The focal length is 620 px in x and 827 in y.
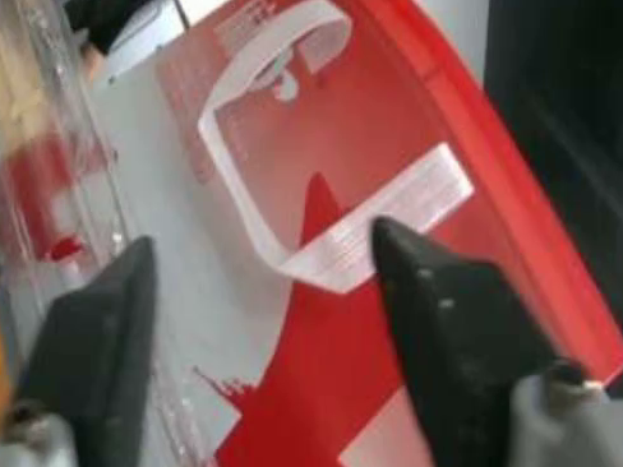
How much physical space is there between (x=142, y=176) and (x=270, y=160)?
8.4 cm

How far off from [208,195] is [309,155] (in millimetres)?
61

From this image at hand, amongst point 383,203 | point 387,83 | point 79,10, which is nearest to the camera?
point 383,203

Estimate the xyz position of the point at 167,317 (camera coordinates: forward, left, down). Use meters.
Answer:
(0.337, 0.080, 0.035)

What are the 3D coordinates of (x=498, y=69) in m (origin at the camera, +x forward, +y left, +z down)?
(5.105, -1.427, -0.961)

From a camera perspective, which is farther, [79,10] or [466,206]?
[79,10]

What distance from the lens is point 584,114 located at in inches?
181.58

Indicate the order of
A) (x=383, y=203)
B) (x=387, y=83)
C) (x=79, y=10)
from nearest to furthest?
(x=383, y=203) < (x=387, y=83) < (x=79, y=10)

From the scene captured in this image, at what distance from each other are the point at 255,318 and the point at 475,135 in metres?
0.133

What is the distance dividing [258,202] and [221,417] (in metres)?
0.091

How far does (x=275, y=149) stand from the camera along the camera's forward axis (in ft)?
1.168

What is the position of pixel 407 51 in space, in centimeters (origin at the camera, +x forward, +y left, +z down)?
(35.6, -5.2, -7.6)

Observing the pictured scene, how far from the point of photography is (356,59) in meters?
0.363

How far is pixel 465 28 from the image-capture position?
15.387 ft

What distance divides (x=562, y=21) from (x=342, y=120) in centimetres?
447.0

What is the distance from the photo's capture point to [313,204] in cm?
34.0

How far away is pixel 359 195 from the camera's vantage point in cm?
33.5

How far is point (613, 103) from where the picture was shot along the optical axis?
4.364 meters

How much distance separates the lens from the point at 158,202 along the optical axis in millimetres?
364

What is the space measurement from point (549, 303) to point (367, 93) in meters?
0.123

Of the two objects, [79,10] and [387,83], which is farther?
[79,10]

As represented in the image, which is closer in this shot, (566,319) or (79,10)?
(566,319)

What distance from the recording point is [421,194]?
12.09 inches
